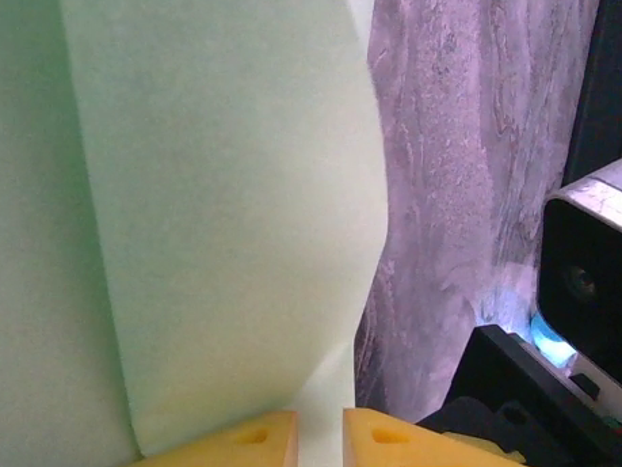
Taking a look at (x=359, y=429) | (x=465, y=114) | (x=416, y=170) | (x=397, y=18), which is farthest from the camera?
(x=465, y=114)

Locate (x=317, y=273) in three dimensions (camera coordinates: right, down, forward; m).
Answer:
(0.001, 0.007, 0.091)

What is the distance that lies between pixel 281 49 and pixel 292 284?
36 mm

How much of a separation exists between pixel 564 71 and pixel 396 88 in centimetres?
27.2

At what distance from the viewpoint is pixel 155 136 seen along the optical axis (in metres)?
0.064

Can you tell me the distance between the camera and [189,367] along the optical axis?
0.076 m

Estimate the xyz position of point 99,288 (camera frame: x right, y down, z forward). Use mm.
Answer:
(-25, 7, 63)

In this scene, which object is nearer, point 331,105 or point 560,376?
point 331,105

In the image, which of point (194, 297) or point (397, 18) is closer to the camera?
point (194, 297)

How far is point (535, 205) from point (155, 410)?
0.333 metres

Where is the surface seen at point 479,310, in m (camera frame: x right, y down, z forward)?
(0.083, 0.038, 0.262)

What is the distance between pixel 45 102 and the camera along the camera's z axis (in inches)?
2.07

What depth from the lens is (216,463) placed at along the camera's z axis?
7.0 centimetres

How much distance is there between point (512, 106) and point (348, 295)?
0.560 feet

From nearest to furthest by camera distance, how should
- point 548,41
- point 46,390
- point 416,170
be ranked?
1. point 46,390
2. point 416,170
3. point 548,41

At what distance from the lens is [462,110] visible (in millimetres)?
172

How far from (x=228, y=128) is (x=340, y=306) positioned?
42 millimetres

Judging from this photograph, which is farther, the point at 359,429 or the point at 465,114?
the point at 465,114

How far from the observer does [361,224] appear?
98 millimetres

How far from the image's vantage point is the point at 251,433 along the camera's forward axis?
8.0cm

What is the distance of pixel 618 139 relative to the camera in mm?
438

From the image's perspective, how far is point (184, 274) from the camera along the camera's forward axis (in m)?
0.072

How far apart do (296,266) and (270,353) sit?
0.59 inches
